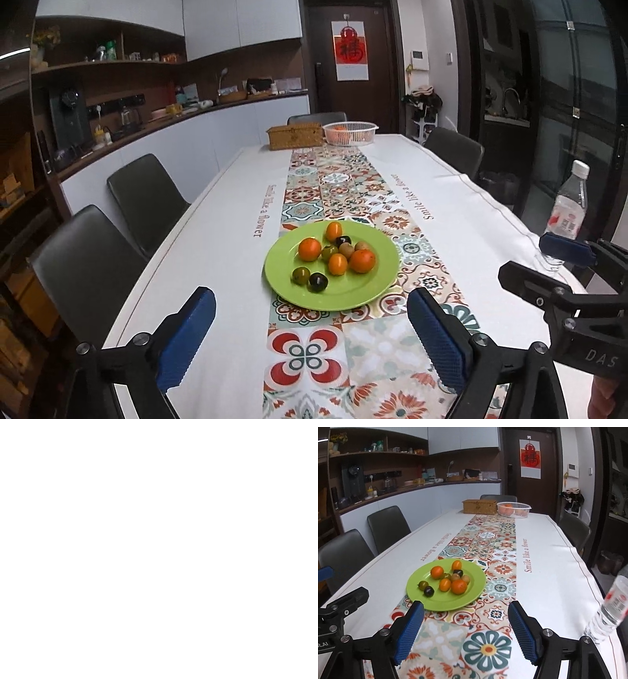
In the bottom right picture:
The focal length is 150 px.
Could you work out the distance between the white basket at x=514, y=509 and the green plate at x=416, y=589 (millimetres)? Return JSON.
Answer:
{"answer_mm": 842}
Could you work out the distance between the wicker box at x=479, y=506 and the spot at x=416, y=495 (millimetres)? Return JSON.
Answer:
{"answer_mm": 882}
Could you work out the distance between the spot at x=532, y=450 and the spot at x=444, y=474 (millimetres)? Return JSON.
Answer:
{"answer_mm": 1499}
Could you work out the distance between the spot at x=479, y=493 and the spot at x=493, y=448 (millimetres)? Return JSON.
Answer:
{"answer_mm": 721}
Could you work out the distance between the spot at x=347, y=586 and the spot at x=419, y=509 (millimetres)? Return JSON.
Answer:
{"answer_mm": 1390}
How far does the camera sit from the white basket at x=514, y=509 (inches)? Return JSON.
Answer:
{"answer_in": 38.0}
